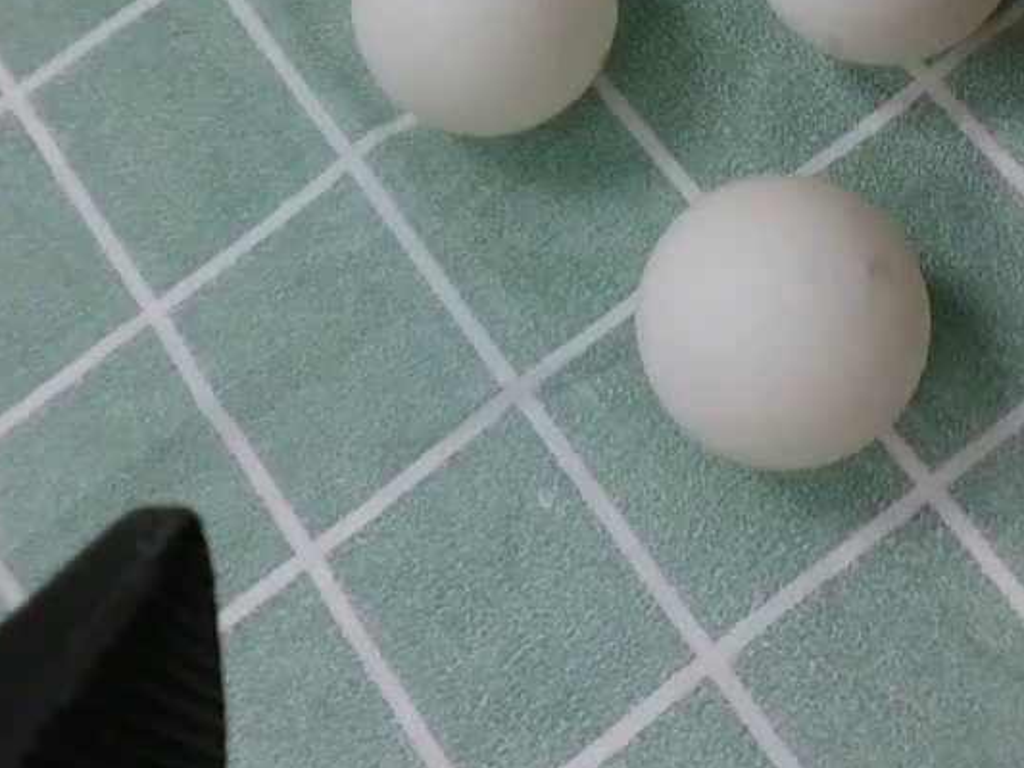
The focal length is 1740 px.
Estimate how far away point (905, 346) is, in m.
0.226
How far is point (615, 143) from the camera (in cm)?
27.2
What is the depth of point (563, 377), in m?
0.260
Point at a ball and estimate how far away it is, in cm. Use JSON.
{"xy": [784, 315], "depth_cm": 22.2}
